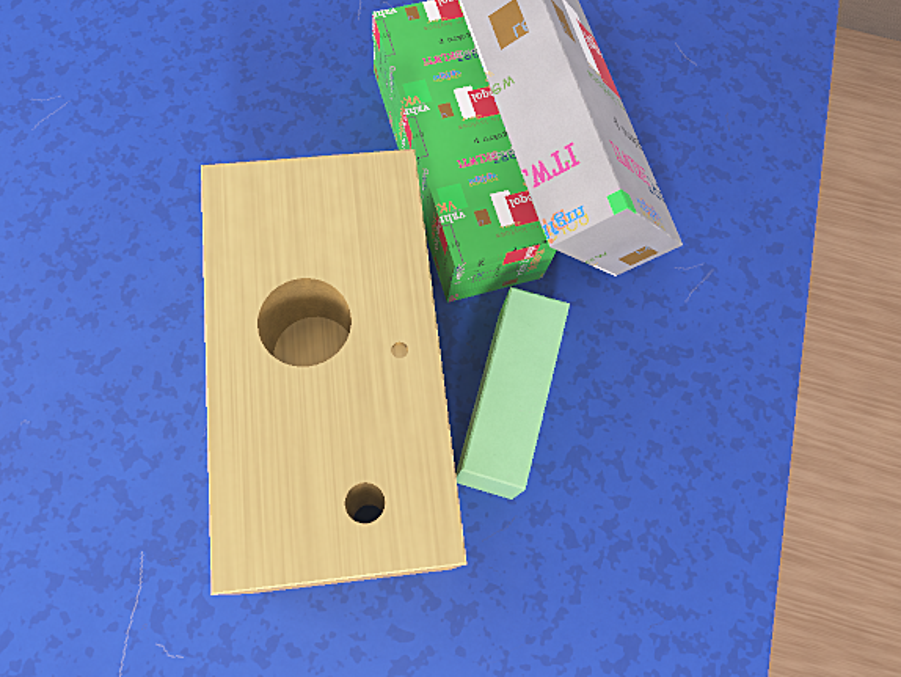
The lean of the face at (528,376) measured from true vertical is 90°.
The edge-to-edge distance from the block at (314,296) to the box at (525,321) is 0.6 cm.
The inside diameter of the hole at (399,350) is 0.6 cm.
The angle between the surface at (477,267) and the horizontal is 89°.
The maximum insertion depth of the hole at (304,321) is 4.2 cm.
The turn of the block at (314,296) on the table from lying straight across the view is 83°.
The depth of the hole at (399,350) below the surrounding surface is 0.3 cm.
